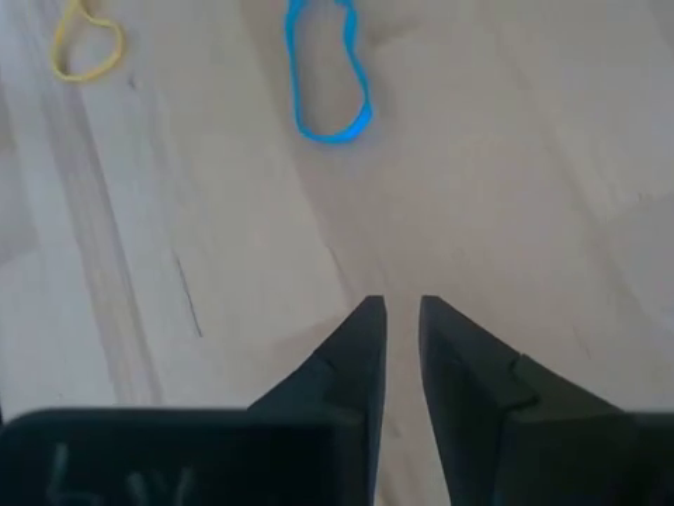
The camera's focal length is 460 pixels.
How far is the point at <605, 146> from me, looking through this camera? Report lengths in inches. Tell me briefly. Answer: The distance between the lens and the point at <605, 146> is 6.1 inches.
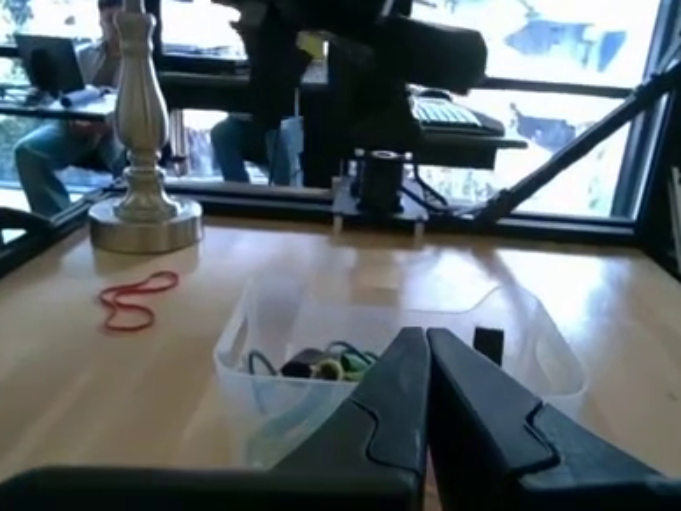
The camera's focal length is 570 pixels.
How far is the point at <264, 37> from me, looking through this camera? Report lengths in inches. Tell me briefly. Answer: The distance between the lens and the point at <264, 37> is 13.4 inches.
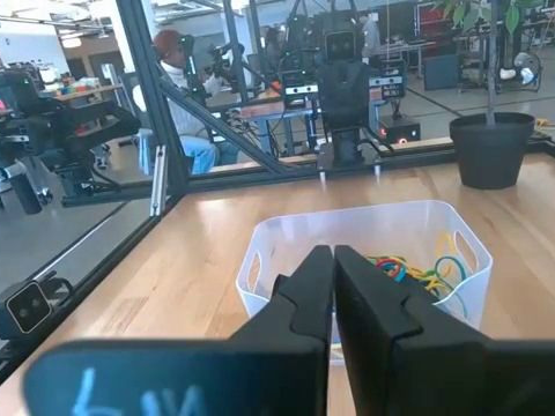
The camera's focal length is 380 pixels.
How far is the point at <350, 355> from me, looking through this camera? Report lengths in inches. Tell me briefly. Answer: The distance between the lens and the point at <350, 355> is 3.3 inches.
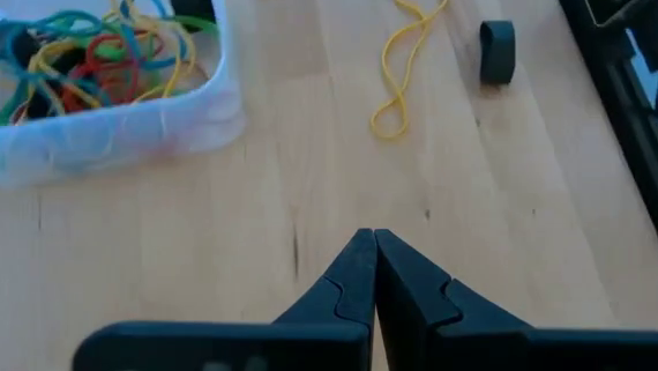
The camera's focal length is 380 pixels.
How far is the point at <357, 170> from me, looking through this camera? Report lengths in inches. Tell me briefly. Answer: The distance between the lens and the point at <357, 170> is 9.9 inches.
